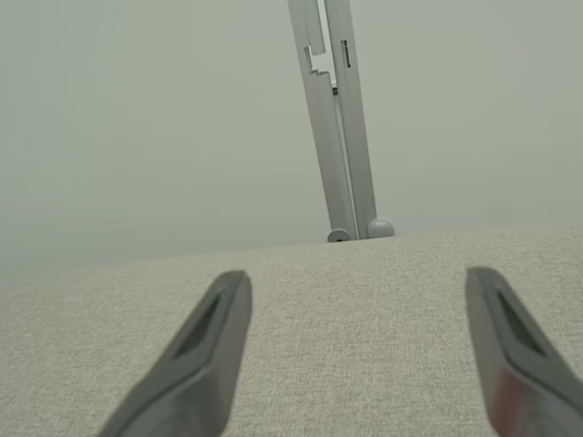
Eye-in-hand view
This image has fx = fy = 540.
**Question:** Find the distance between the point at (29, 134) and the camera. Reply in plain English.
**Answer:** It's roughly 79.5 cm from the lens.

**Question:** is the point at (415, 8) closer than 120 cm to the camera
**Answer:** yes

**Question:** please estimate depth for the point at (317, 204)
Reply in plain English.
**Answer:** It's about 75.6 cm away.

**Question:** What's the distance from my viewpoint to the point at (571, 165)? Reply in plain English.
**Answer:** It's roughly 67.1 cm from the lens.

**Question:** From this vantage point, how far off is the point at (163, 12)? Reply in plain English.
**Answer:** It's roughly 70.2 cm from the lens.

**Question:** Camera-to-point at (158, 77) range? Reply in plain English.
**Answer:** Depth: 73.4 cm.

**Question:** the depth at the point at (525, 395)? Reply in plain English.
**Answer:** 7.8 cm, roughly.

